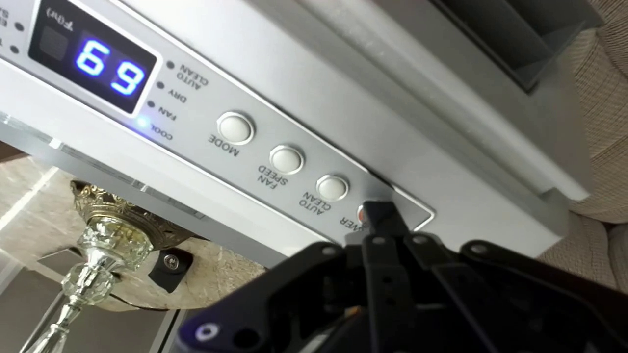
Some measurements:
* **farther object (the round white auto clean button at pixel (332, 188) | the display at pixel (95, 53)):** round white auto clean button
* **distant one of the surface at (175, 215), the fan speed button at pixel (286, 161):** surface at (175, 215)
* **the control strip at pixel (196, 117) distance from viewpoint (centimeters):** 15.6
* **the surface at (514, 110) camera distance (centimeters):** 16.8
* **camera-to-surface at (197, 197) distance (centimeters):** 18.2
